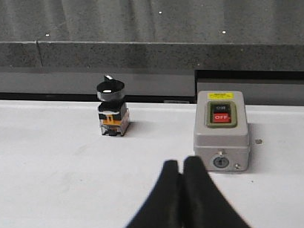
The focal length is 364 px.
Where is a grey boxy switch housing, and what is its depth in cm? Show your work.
Pixel: (222, 130)
Edges: (193, 131), (250, 131)
Size in the image = 250 - 193 = 57 px
Real size ≈ 5.8 cm
Depth = focal length * real size / size in the image = 364 * 5.8 / 57 = 37.0 cm
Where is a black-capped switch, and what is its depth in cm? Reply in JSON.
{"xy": [113, 105], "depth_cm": 44.7}
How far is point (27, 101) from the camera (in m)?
0.562
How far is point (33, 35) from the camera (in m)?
0.542
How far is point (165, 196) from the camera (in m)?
0.088
